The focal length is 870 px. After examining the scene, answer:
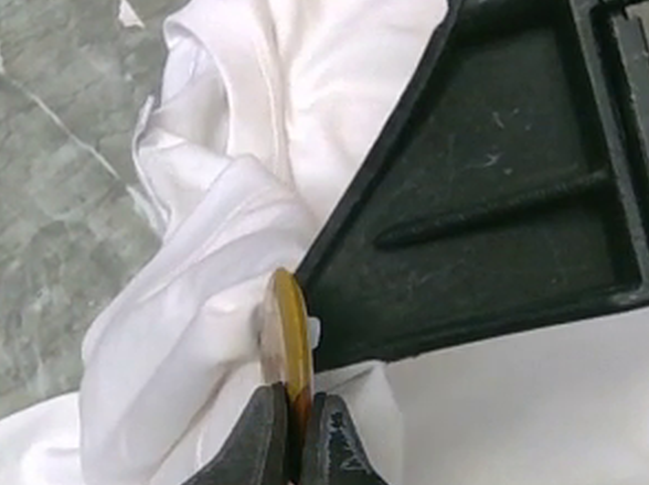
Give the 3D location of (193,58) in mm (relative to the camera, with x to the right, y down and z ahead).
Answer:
(-52, -72, 350)

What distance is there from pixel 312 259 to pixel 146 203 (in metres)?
0.170

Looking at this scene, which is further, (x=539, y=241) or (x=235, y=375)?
(x=235, y=375)

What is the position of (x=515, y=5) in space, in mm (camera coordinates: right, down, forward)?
(35, -43, 161)

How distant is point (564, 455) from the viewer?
284 millimetres

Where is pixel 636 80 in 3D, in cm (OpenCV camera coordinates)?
(5.2, -2.7, 14.5)

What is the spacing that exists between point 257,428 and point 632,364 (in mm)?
214

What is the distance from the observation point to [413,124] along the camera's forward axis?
0.561 ft

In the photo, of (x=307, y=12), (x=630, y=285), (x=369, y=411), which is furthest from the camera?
(x=307, y=12)

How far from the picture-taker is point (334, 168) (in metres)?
0.338

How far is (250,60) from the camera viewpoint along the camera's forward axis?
34.8cm

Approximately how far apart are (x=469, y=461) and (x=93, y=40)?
0.231 metres

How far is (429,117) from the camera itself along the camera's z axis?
0.561 ft

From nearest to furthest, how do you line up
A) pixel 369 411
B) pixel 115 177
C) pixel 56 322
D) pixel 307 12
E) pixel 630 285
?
pixel 630 285, pixel 369 411, pixel 56 322, pixel 115 177, pixel 307 12

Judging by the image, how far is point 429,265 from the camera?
0.560 feet

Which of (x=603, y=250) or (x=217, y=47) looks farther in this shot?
(x=217, y=47)

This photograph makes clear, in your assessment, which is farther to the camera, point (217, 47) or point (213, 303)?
point (217, 47)

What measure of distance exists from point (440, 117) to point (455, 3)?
21 millimetres

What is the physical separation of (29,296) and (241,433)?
0.216 metres

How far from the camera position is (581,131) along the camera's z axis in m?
0.162

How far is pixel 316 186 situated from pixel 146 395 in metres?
0.143

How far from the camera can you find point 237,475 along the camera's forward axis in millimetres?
102

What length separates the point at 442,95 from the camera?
170mm
